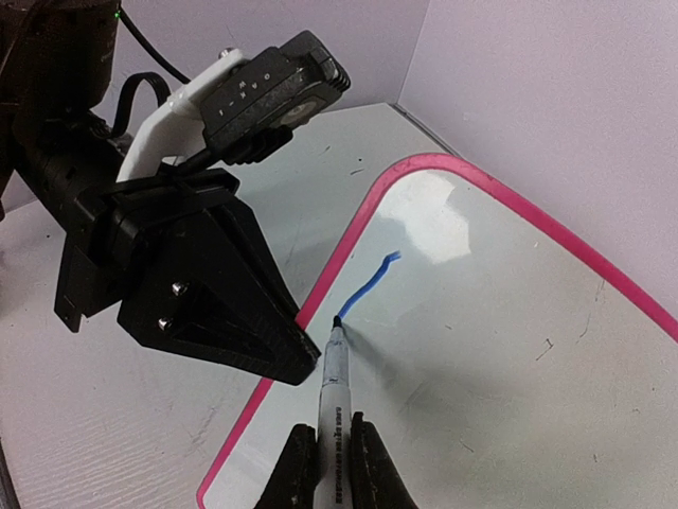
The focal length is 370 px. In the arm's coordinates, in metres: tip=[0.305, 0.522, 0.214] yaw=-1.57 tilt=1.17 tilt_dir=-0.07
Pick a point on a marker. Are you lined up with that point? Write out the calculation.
Marker: pixel (333, 492)
Spot straight below the gripper: (339, 437)
Error right in the image: about -0.005 m
Error up in the image: about -0.017 m
Image right, in the arm's axes = (cos(yaw), sin(yaw)) = (cos(-1.57), sin(-1.57)) = (0.001, -1.000)
Image up, in the arm's axes = (-sin(yaw), cos(yaw)) = (1.000, 0.001)
Move = error right * image right + error up * image up = -0.005 * (0.001, -1.000) + (-0.017) * (1.000, 0.001) = (-0.017, 0.005) m
Goal = tip + move = (0.305, 0.522) + (-0.017, 0.005) = (0.288, 0.527) m
Distance to move = sqrt((-0.017)^2 + 0.005^2) = 0.018 m
Lined up (within 0.02 m)? 0.018 < 0.02, so yes
